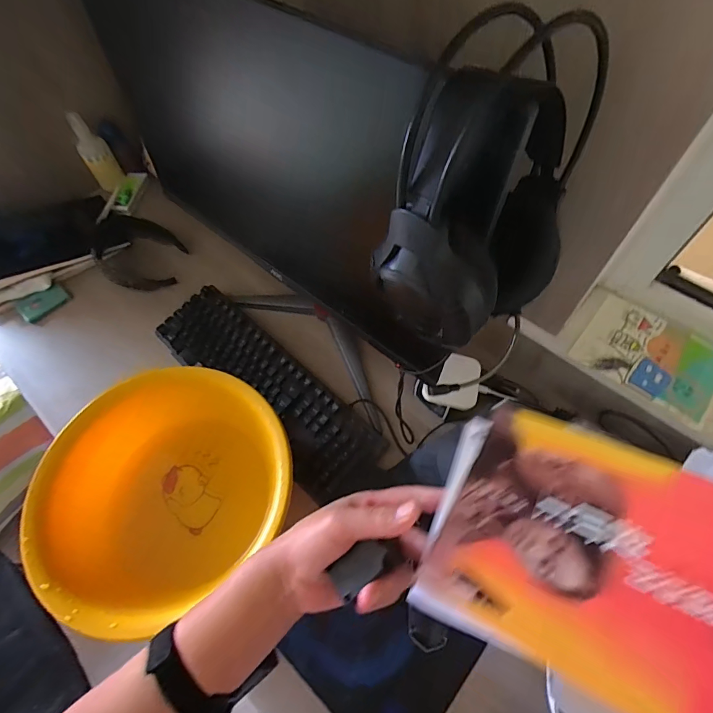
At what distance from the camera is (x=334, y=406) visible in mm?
633

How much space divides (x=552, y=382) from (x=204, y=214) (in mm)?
646

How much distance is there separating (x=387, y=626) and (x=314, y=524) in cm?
28.2

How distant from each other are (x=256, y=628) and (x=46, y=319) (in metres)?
0.723

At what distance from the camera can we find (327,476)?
596 mm

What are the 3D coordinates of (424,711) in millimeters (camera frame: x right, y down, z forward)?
(76, 398, 465)

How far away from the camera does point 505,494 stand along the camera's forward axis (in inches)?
11.49

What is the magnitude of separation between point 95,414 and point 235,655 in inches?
15.19

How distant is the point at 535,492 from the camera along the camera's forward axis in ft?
0.946

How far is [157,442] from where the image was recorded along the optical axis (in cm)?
60.2

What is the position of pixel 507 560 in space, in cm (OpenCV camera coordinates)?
(9.7, 13.0, 26.5)

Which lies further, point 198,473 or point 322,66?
point 322,66

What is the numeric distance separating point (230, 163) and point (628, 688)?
815mm

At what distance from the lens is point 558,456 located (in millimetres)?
299

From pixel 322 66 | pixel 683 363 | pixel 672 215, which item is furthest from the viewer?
pixel 322 66

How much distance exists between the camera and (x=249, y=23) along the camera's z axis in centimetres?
66.3

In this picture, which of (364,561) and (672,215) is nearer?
(364,561)

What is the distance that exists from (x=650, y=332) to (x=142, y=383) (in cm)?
71.0

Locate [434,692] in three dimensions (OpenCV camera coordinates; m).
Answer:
(0.089, 0.386, 0.475)

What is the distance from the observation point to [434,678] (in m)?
0.476

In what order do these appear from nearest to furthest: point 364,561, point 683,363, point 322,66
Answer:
point 364,561 → point 683,363 → point 322,66

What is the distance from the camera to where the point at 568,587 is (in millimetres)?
251
